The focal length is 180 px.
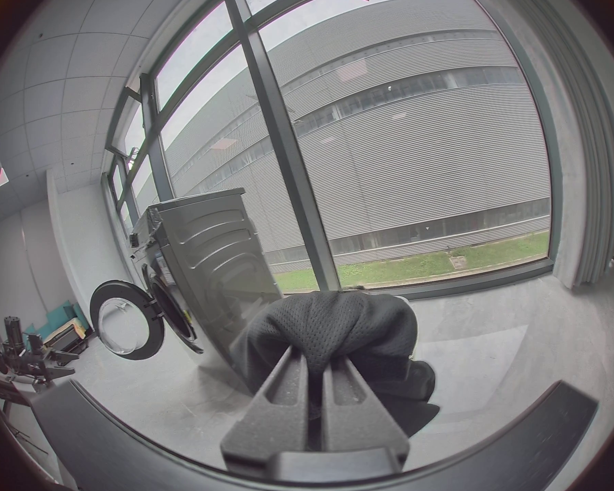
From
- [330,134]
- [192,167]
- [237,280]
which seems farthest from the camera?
[192,167]

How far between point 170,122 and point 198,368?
7.080ft

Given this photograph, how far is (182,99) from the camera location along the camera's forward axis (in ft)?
3.67

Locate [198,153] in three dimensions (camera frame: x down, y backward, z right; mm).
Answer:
(-770, -1248, -914)

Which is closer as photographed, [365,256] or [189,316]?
[189,316]

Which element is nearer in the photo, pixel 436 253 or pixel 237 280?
pixel 237 280

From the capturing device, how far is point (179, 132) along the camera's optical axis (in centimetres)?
127.5

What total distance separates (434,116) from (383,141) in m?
0.29

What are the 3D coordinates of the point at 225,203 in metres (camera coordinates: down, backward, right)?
(-0.164, -0.650, -0.321)

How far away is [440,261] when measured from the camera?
0.85 metres

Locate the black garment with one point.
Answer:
(330, 329)

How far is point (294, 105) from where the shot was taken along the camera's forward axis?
2.743 feet

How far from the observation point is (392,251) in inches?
37.23

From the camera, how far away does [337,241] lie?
105.6cm

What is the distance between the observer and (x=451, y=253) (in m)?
0.81

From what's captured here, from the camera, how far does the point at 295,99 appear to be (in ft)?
2.69

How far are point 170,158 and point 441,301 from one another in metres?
2.55

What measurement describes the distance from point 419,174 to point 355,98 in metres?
0.50
